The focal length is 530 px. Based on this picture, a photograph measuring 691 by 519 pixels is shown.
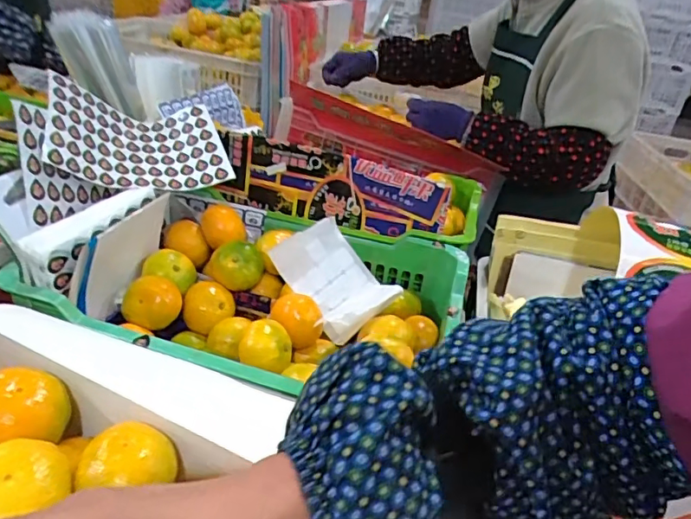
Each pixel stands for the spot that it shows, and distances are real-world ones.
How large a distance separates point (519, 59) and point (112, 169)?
2.985ft

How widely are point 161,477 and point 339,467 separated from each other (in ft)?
0.632

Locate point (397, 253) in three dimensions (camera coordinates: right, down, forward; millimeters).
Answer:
(72, -9, 731)

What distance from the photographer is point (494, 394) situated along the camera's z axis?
25.4 cm

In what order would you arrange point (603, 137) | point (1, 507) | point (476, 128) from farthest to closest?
point (476, 128) → point (603, 137) → point (1, 507)

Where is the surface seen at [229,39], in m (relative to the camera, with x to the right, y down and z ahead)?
(-0.429, -0.818, 1.955)

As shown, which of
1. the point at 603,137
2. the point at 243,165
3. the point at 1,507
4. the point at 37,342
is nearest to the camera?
the point at 1,507

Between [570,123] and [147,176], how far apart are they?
781mm

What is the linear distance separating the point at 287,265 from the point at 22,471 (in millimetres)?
389

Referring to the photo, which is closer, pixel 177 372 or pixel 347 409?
pixel 347 409

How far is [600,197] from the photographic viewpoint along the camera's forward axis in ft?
3.763

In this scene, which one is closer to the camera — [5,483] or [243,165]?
[5,483]

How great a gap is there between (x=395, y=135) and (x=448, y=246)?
0.483 meters

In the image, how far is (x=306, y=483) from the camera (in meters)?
0.229

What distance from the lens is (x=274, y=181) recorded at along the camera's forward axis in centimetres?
78.6

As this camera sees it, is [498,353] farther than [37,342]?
No

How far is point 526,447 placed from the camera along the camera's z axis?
0.243m

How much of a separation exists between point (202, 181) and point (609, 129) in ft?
2.443

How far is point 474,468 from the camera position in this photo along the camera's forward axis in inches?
10.30

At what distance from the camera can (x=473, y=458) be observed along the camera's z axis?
26.0 cm

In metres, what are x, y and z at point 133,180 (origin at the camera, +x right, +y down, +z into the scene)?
(-0.272, -0.102, 0.678)

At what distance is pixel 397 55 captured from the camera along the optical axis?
58.79 inches

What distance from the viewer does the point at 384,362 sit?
0.255 m
